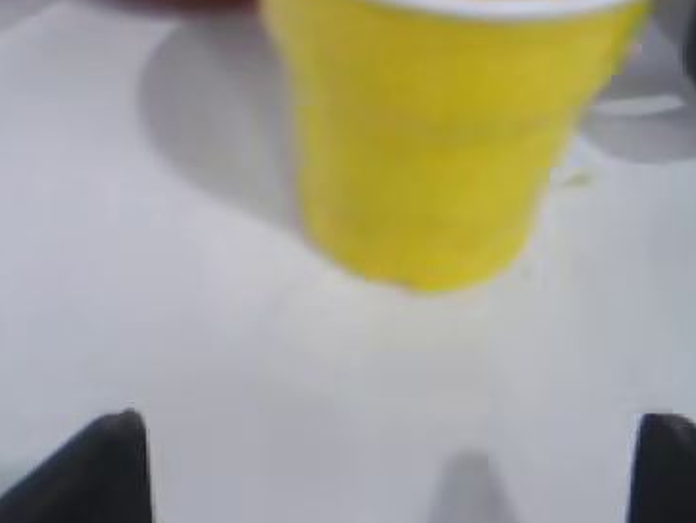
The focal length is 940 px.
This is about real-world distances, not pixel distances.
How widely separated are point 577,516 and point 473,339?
0.119 ft

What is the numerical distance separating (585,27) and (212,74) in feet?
0.387

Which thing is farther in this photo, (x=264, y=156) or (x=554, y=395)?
(x=264, y=156)

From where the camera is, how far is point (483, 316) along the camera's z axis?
0.175 metres

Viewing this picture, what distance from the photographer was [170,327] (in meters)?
0.174

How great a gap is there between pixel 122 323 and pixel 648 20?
0.484ft

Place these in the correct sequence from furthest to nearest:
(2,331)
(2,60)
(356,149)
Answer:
(2,60) → (2,331) → (356,149)

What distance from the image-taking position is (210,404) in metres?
0.163

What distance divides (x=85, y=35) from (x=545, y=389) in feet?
0.454

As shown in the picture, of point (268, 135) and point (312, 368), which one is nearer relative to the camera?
point (312, 368)

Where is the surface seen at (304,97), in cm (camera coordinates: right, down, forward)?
(-0.7, -2.5, 14.2)

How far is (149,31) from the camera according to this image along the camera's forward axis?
228mm

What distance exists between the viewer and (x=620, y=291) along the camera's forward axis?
179 mm

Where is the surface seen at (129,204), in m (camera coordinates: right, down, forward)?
(-0.044, -0.012, 0.192)

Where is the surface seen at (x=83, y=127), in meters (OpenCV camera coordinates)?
(-0.058, -0.029, 0.207)

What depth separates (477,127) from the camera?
13.1 centimetres

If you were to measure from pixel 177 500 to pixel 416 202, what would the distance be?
0.199 ft

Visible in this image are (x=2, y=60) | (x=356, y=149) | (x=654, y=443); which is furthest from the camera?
(x=2, y=60)

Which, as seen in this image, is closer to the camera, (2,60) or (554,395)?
(554,395)

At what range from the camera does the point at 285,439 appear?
15.9 cm

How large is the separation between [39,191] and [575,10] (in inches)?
4.84

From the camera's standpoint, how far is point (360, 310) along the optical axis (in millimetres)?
176

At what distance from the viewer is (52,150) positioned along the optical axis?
0.202 meters
